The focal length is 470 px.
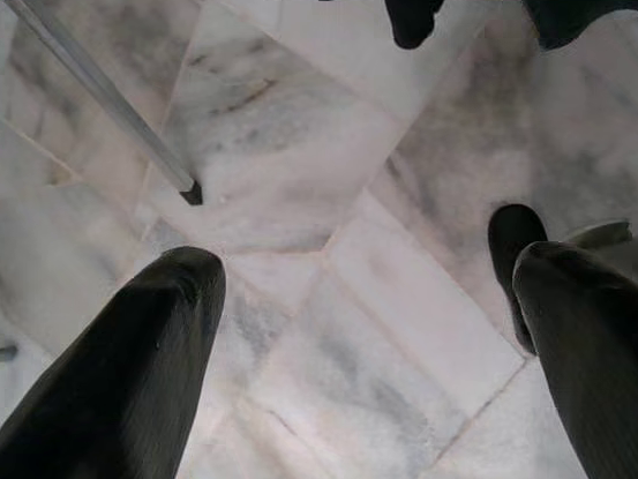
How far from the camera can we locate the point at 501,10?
544mm

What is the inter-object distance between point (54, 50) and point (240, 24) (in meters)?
0.26

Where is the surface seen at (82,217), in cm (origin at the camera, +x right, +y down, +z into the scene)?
(-37.8, -3.5, 76.3)

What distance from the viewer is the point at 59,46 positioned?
0.45 m

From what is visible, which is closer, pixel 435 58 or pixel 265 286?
pixel 435 58

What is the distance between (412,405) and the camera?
2.076 feet

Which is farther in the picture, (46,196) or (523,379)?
(46,196)

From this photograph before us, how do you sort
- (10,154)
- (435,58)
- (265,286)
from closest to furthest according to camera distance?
(435,58) < (265,286) < (10,154)

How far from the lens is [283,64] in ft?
2.06

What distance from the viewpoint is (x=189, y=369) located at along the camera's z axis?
0.08 metres

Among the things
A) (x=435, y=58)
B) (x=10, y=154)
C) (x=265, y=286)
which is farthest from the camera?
(x=10, y=154)

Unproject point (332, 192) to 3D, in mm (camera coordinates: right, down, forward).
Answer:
(19, -63, 630)

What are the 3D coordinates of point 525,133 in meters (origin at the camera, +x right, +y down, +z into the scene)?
(0.250, -0.128, 0.553)

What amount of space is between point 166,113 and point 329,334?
1.294 feet

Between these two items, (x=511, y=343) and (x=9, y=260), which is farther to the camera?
(x=9, y=260)

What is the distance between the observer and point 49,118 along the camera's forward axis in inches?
29.78

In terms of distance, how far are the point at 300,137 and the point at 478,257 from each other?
282mm

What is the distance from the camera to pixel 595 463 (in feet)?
0.24

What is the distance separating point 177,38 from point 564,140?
53.5cm

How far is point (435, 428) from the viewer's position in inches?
24.68

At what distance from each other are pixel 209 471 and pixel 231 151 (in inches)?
20.00

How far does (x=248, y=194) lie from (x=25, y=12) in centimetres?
32.2

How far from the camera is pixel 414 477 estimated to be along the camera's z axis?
0.65m
